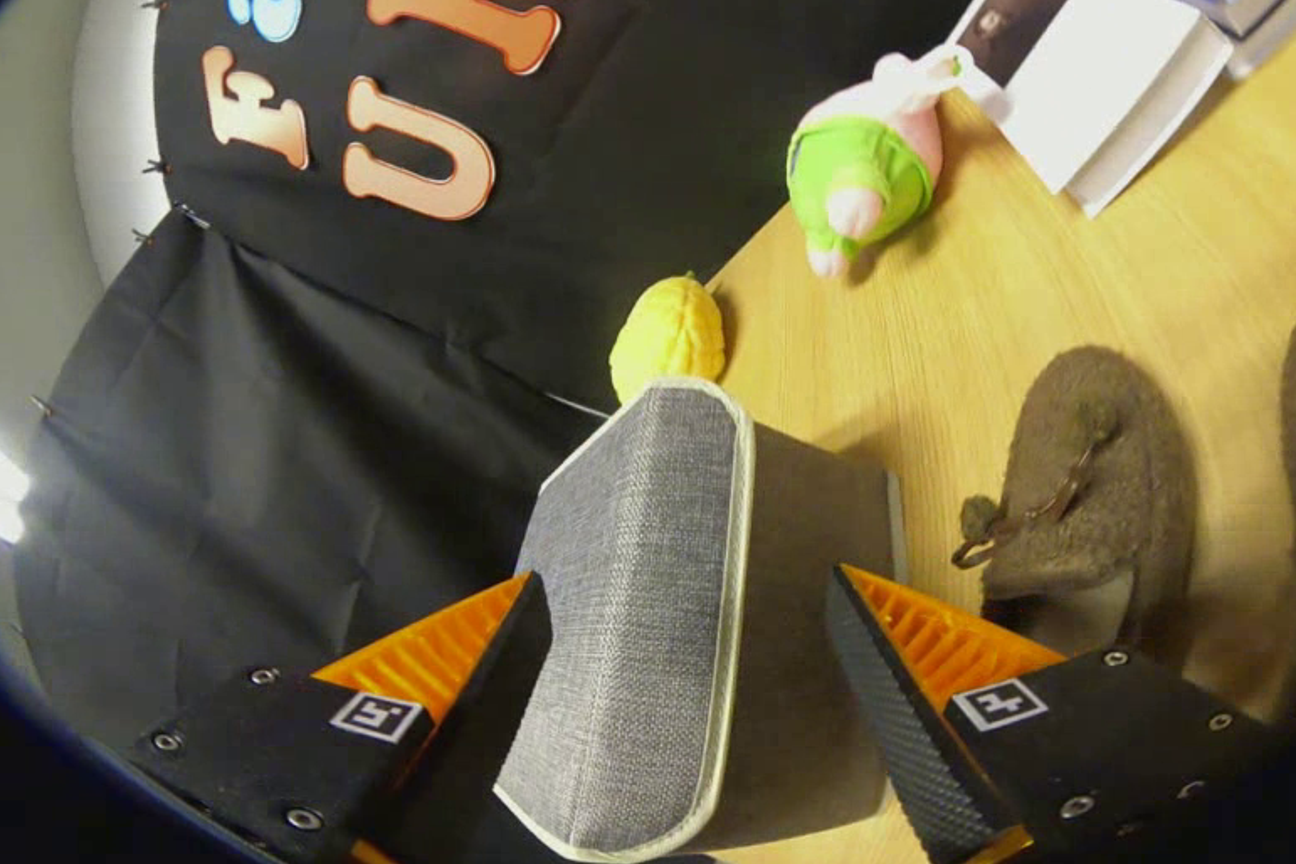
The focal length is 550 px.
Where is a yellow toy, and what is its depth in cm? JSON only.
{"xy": [669, 337], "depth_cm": 60.3}
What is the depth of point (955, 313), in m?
0.352
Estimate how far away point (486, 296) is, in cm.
108.5
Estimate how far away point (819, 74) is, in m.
0.601
